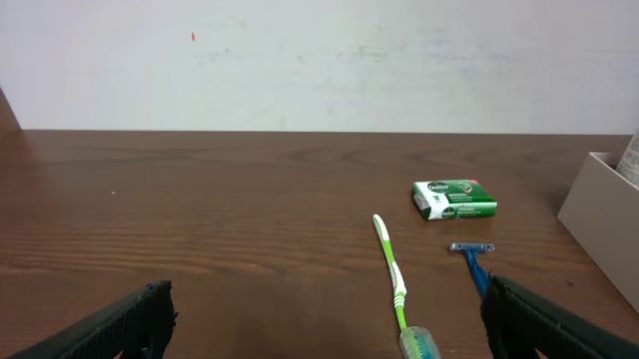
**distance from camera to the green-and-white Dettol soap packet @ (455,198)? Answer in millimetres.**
385mm.

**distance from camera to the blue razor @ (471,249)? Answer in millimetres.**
339mm.

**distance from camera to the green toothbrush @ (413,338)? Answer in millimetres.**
248mm.

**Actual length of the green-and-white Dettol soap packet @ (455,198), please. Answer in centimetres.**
9.3cm.

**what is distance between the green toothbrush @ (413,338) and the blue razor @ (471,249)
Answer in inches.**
5.3in.

